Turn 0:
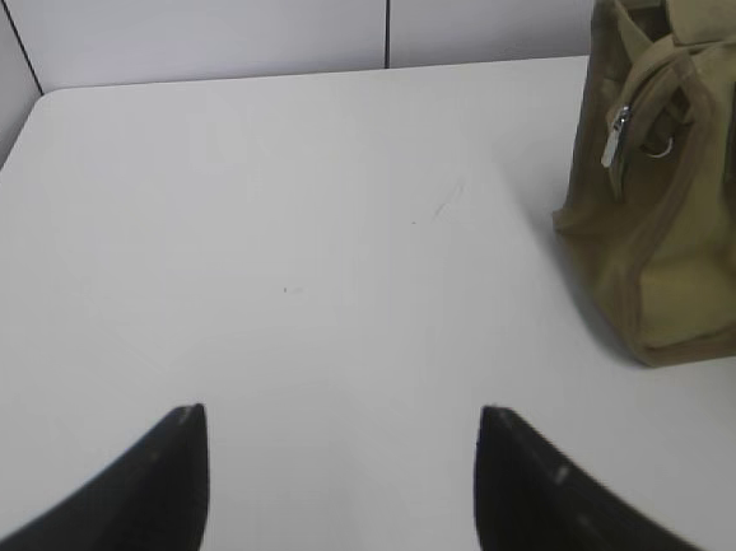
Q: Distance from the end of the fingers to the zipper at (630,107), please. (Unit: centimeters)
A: 32.8
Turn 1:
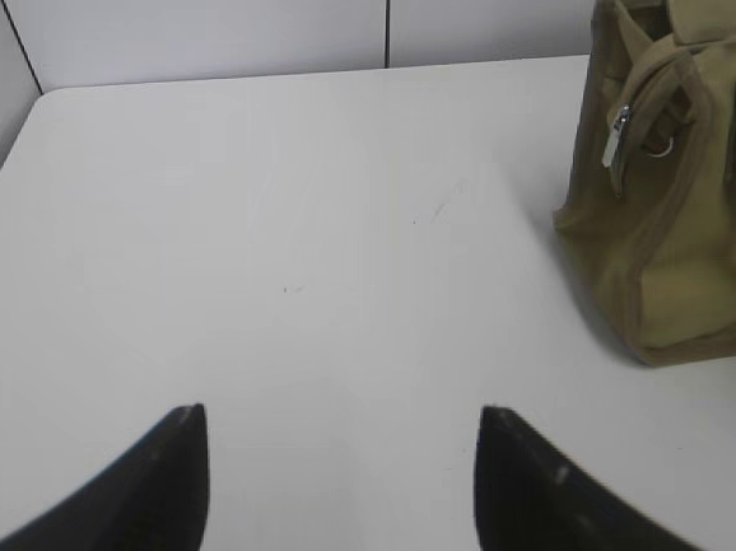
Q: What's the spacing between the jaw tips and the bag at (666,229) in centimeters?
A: 31.7
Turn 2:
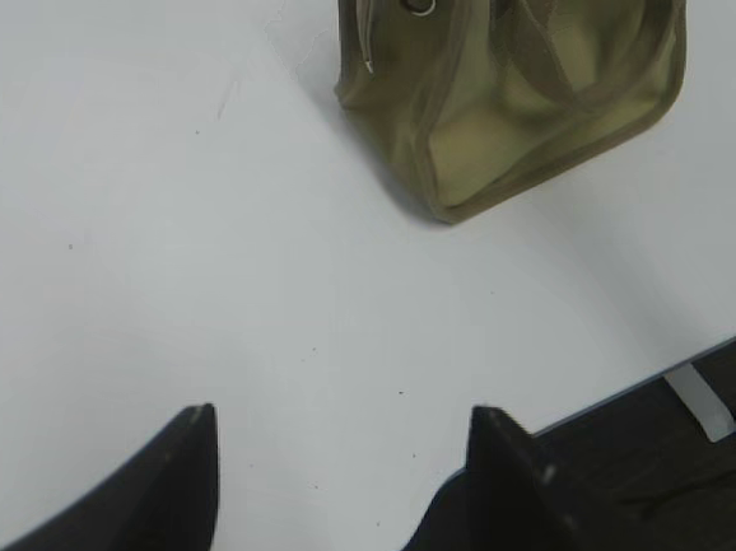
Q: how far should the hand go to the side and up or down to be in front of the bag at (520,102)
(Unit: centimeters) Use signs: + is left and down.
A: [-11.5, -3.8]
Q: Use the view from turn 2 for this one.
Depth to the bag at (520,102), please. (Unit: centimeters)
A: 39.3
